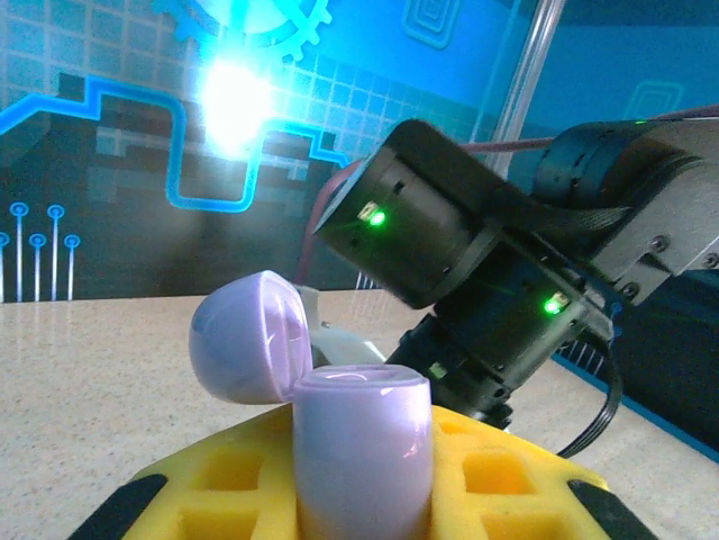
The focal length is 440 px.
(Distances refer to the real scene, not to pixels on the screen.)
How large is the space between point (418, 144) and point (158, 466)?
14.1cm

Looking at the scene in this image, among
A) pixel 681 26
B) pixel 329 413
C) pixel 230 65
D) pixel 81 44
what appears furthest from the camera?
pixel 681 26

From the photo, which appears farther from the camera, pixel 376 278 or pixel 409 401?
pixel 376 278

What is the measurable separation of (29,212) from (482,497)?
0.647 m

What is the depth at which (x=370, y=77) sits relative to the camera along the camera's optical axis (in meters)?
0.732

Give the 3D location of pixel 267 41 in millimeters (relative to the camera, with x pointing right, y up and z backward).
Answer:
(-130, 323, -616)

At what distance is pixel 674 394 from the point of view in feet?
2.348

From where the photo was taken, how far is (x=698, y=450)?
66.2 cm

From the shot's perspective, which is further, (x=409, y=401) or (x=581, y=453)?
(x=581, y=453)

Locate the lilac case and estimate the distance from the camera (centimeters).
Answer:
(362, 444), 5.4 centimeters

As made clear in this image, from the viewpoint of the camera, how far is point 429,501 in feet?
0.191

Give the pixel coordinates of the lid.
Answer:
(246,338)

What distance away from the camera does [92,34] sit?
502mm

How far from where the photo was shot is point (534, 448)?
69mm

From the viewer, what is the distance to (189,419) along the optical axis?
44.9 centimetres

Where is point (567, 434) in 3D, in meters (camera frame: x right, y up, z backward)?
(0.287, -0.227, -0.596)

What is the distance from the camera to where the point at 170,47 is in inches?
21.71

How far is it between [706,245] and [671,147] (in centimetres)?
3.7

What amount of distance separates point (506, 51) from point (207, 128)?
62.6 centimetres
